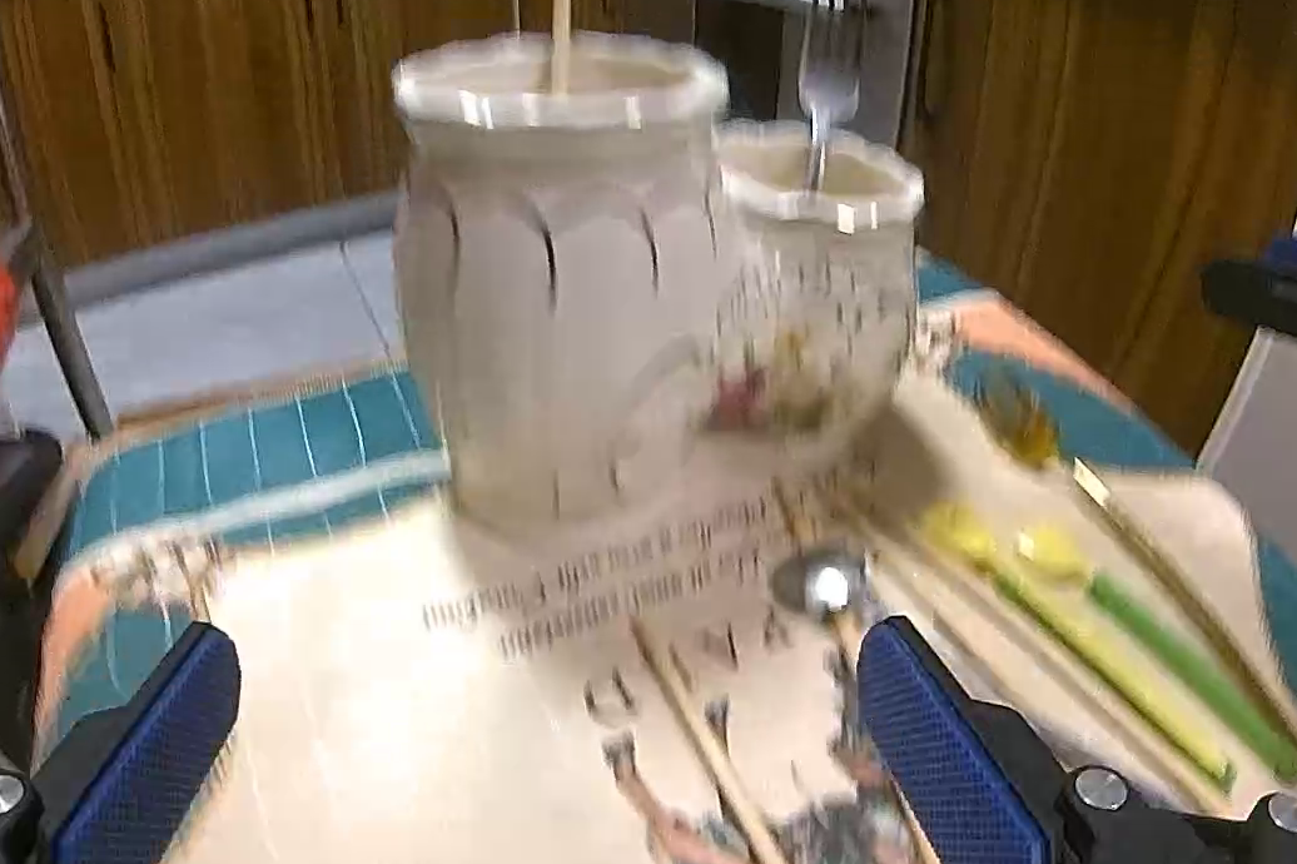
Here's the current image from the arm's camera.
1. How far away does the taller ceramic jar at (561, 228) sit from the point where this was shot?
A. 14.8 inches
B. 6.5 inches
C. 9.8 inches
B. 6.5 inches
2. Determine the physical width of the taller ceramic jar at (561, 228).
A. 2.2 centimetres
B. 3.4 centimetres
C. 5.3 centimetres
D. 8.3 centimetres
D. 8.3 centimetres
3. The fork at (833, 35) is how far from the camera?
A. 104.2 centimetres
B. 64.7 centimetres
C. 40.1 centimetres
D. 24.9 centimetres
D. 24.9 centimetres
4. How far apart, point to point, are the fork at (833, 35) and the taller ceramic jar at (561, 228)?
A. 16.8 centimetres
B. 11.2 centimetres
A. 16.8 centimetres
